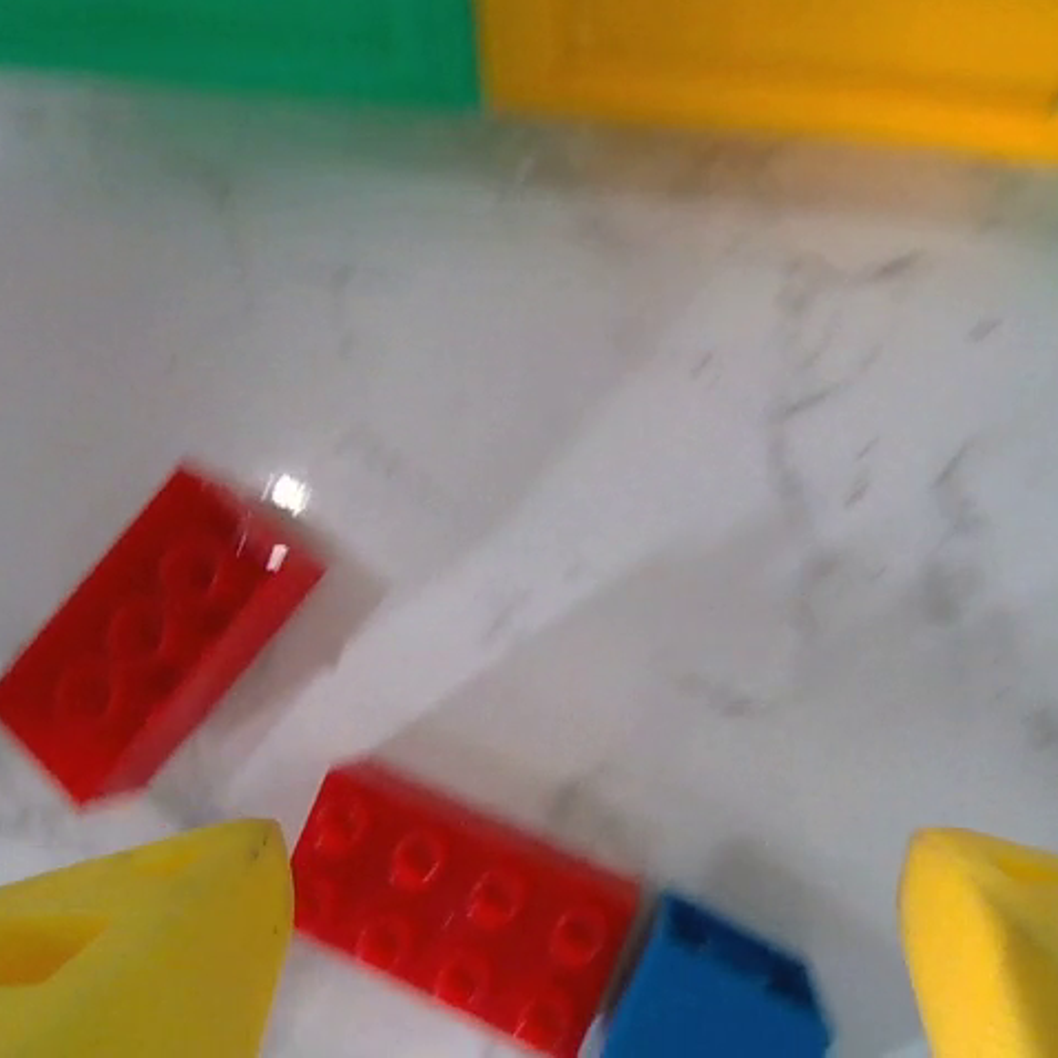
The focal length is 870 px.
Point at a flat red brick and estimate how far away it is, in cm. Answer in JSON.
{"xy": [463, 904], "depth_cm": 15.7}
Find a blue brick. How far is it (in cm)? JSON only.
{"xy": [713, 1003], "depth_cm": 14.1}
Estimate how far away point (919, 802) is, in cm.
17.1
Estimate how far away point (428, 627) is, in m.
0.187
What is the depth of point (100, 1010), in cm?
6.0
